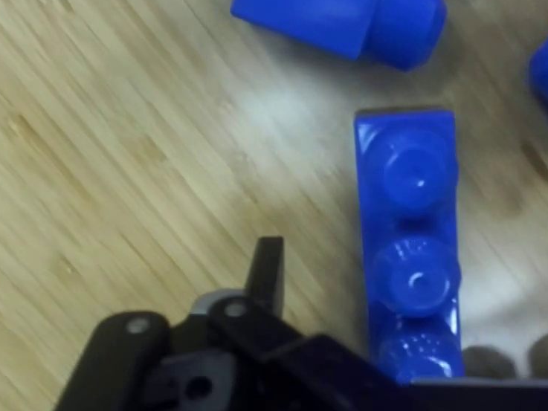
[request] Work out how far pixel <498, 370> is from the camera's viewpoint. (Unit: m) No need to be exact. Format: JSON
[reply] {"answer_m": 0.20}
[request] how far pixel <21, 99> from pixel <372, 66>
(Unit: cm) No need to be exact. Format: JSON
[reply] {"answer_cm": 12}
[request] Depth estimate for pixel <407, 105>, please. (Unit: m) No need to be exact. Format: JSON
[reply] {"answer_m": 0.18}
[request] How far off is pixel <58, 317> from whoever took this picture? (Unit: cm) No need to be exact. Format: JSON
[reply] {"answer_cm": 21}
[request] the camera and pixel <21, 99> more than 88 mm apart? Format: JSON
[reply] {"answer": true}
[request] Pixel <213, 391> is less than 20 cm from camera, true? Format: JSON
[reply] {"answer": true}
